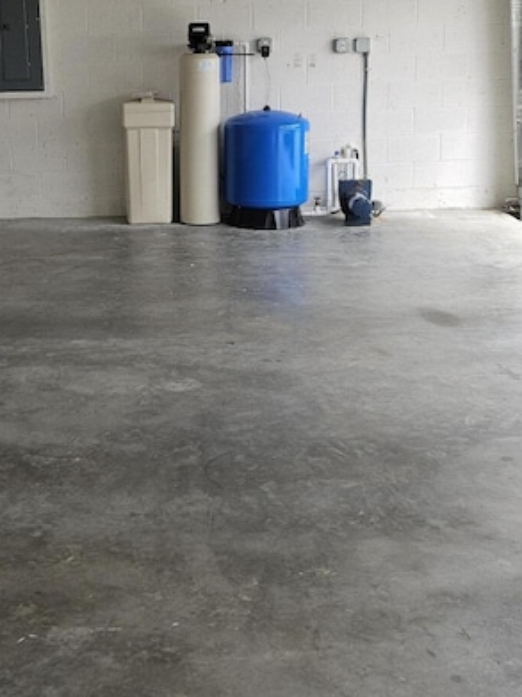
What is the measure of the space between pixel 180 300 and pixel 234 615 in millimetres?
3173

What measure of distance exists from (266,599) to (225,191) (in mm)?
5234

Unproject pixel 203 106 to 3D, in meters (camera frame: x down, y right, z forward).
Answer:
(-1.81, -0.42, 7.54)

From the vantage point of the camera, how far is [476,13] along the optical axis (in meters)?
7.94

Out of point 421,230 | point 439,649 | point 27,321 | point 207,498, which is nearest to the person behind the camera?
point 439,649

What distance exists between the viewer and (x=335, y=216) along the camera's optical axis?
8.16 metres

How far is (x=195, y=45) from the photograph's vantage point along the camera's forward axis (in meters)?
7.53

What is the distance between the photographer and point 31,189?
318 inches

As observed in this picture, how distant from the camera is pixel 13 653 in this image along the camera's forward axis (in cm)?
264

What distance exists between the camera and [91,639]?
270 centimetres

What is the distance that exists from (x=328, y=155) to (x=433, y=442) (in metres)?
4.64

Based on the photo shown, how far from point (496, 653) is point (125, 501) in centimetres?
129

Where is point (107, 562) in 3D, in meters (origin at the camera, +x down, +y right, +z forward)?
(0.63, -0.46, 3.07)

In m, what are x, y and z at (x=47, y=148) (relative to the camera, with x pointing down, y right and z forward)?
(-1.60, -1.71, 8.00)

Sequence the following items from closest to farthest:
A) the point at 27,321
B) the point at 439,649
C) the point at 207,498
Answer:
the point at 439,649 → the point at 207,498 → the point at 27,321

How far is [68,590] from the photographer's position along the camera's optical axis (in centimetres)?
292

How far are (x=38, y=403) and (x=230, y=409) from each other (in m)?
0.81

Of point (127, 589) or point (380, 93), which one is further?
point (380, 93)

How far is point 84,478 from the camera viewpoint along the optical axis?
361cm

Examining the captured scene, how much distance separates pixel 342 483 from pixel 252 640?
38.9 inches

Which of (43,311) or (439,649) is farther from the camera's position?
(43,311)

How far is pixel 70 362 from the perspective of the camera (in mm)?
4785

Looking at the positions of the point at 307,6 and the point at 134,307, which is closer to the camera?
the point at 134,307
